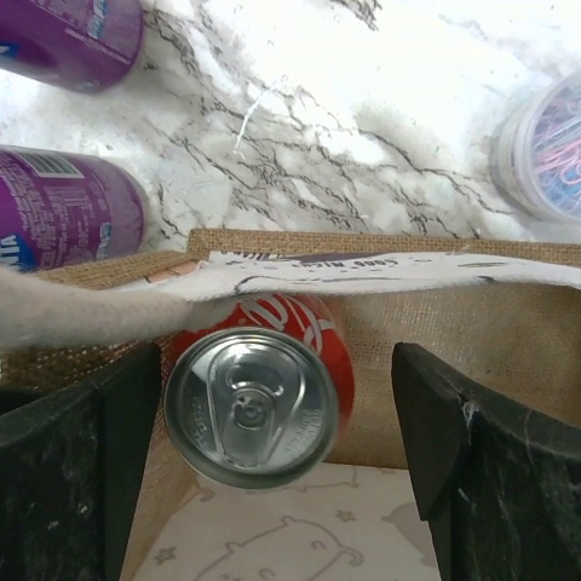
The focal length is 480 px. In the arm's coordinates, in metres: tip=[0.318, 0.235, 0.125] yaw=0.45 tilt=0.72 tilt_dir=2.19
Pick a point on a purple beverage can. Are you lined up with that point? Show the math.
Purple beverage can: pixel (26, 208)
Where the gripper would land if lowered vertically: (277, 351)
Gap right in the image ≈ -0.090 m
Gap up in the image ≈ 0.043 m
Image right, in the arm's axes = (cos(yaw), sin(yaw)) = (cos(0.45), sin(0.45)) = (0.900, 0.435)
Image up, in the arm's axes = (-sin(yaw), cos(yaw)) = (-0.435, 0.900)
Move = gap right · image right + gap up · image up = -0.090 · (0.900, 0.435) + 0.043 · (-0.435, 0.900) = (-0.100, 0.000) m
Target = tip + move = (0.318, 0.235) + (-0.100, 0.000) = (0.218, 0.235) m
Length of the move = √((-0.100)² + 0.000²) = 0.100 m
Lined up (within 0.02 m)? 0.100 ≥ 0.02, so no
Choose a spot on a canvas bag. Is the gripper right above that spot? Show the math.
Canvas bag: pixel (561, 350)
Where the gripper would land if lowered vertically: (277, 351)
Gap right in the image ≈ 0.127 m
Gap up in the image ≈ -0.028 m
Image right, in the arm's axes = (cos(yaw), sin(yaw)) = (cos(0.45), sin(0.45)) = (0.900, 0.435)
Image up, in the arm's axes = (-sin(yaw), cos(yaw)) = (-0.435, 0.900)
Move = gap right · image right + gap up · image up = 0.127 · (0.900, 0.435) + (-0.028) · (-0.435, 0.900) = (0.126, 0.030) m
Target = tip + move = (0.318, 0.235) + (0.126, 0.030) = (0.444, 0.265) m
Length of the move = √(0.126² + 0.030²) = 0.130 m
Lined up (within 0.02 m)? 0.130 ≥ 0.02, so no
